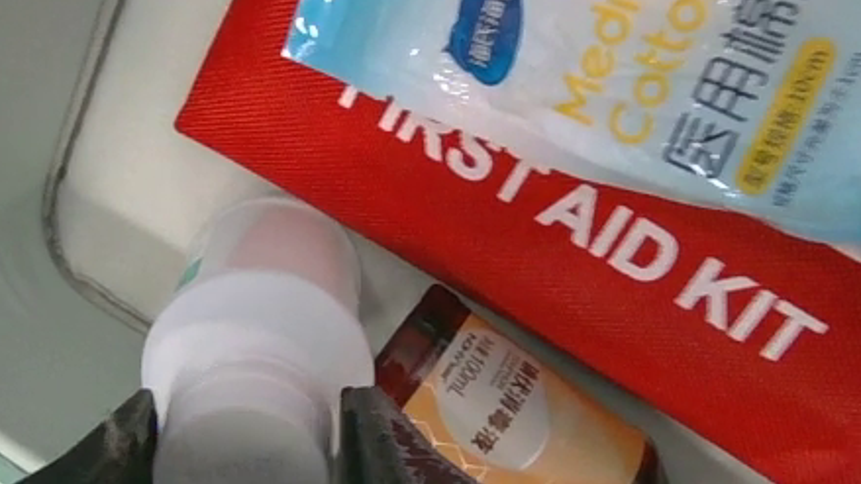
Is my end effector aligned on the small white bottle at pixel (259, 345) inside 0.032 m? yes
